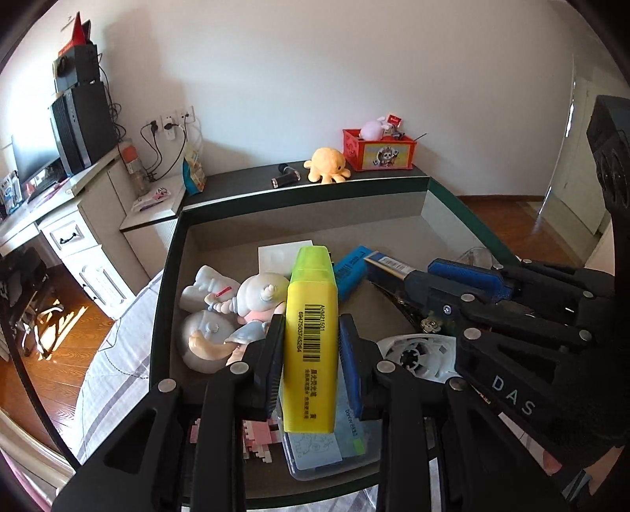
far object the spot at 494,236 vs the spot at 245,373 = spot at 494,236
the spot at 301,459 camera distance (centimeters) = 9
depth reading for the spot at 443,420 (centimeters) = 6
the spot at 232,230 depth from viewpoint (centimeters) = 23
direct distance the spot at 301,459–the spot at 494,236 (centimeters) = 23
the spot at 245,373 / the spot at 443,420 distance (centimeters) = 7
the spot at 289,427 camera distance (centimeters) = 9
